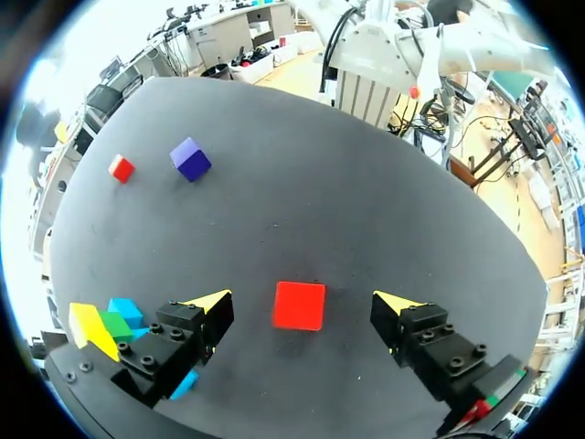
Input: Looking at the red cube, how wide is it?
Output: roughly 1.2 inches
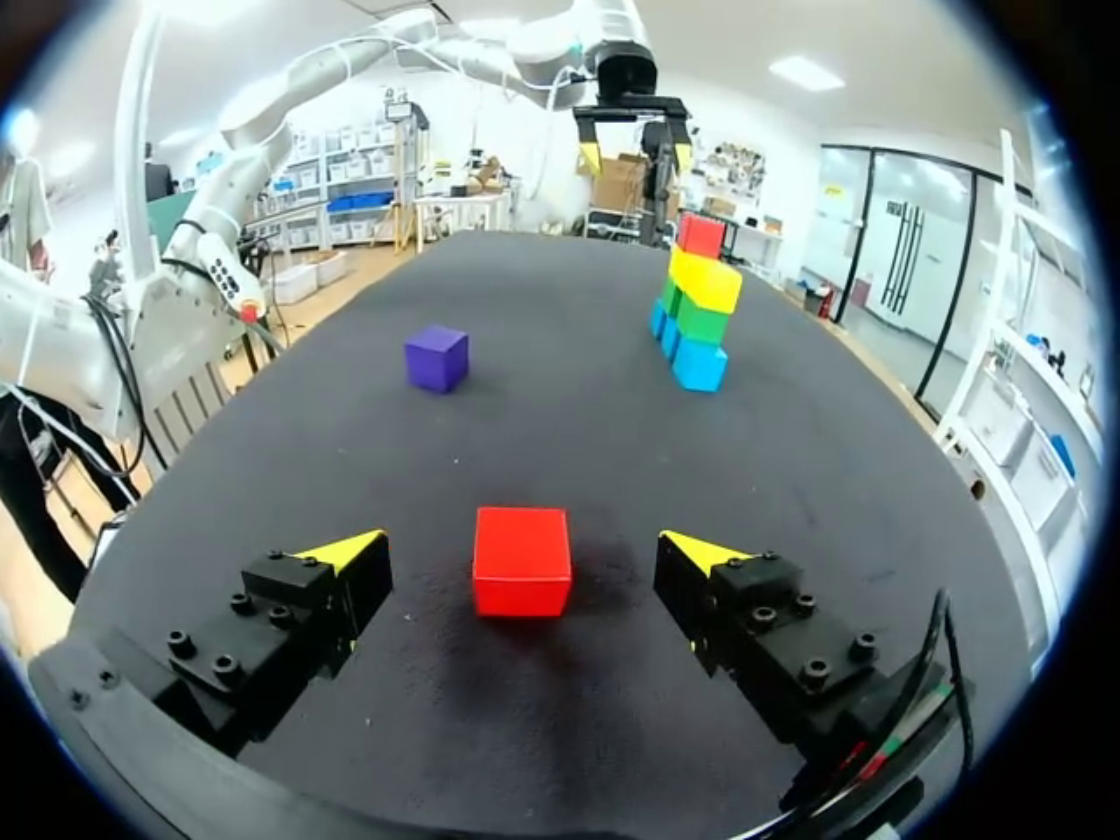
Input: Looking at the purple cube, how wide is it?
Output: roughly 1.6 inches
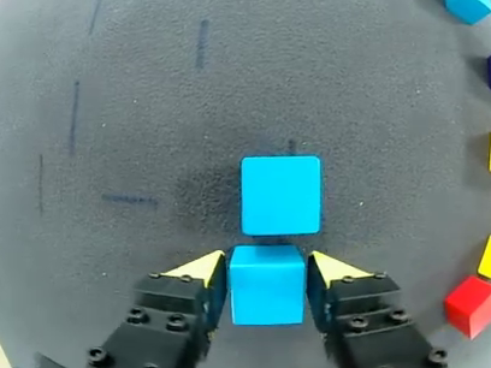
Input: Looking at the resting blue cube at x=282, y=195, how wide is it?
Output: roughly 1.2 inches
